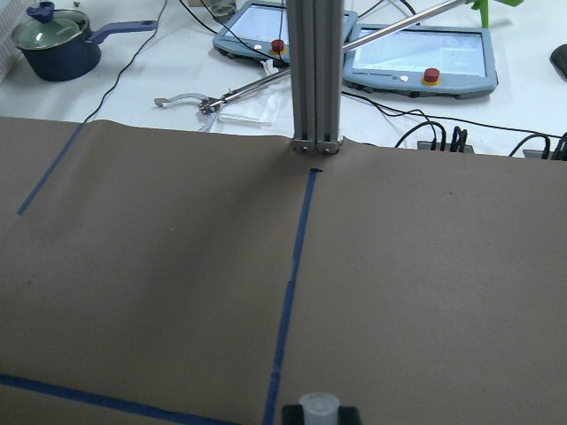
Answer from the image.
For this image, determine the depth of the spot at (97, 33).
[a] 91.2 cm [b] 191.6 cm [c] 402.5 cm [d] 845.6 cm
a
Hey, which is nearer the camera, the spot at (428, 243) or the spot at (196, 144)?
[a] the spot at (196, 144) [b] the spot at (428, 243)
b
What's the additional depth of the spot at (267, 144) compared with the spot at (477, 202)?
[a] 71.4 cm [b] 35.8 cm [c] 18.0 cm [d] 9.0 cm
d
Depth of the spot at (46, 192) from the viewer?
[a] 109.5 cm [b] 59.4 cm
b
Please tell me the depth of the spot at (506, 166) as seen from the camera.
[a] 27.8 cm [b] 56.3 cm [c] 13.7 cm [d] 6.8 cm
b
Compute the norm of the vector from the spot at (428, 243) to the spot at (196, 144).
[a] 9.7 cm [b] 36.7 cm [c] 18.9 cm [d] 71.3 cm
b
